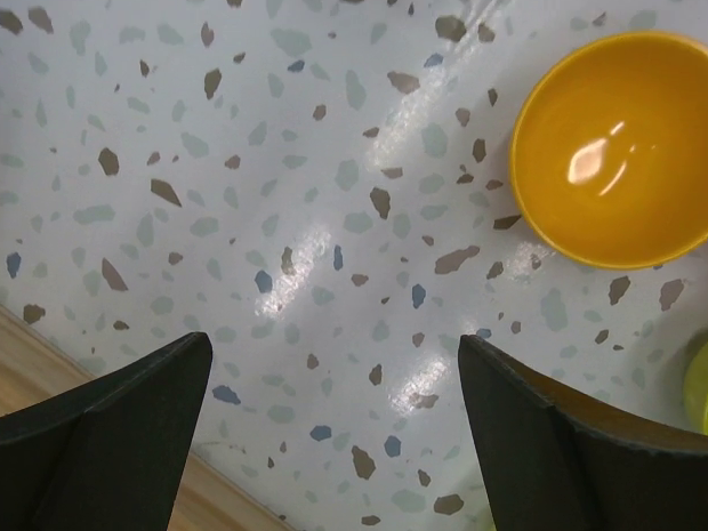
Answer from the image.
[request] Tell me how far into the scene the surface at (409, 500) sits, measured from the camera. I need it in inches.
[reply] Maybe 12.4 inches.
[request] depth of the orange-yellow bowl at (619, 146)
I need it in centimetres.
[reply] Depth: 24.7 centimetres.
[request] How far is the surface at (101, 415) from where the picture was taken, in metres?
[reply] Its depth is about 0.084 metres.
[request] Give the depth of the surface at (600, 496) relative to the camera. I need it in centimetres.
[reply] Around 6.4 centimetres.
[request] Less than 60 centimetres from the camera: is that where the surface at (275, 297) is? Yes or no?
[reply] Yes.
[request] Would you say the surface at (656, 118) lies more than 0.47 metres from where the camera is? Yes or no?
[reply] No.
